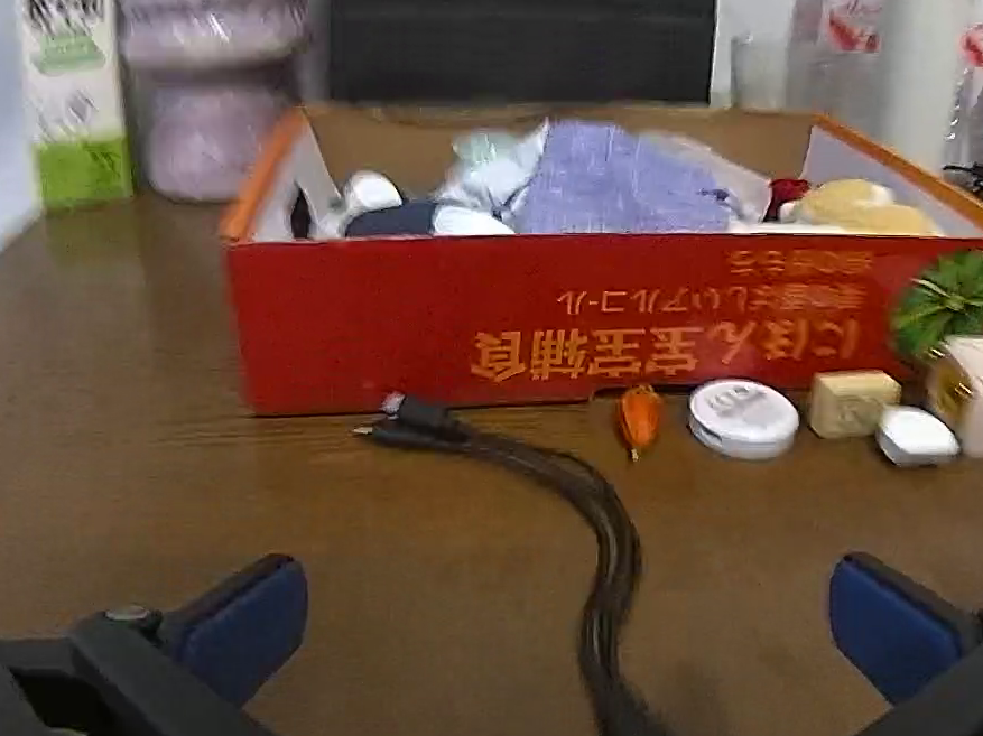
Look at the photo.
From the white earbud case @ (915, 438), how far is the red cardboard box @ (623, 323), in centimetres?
11.5
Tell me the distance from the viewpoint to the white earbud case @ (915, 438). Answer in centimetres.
28.5
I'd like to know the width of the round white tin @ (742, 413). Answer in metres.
0.041
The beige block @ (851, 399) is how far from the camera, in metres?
0.299
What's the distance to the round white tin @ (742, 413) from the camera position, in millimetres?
302
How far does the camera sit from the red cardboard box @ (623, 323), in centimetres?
30.1
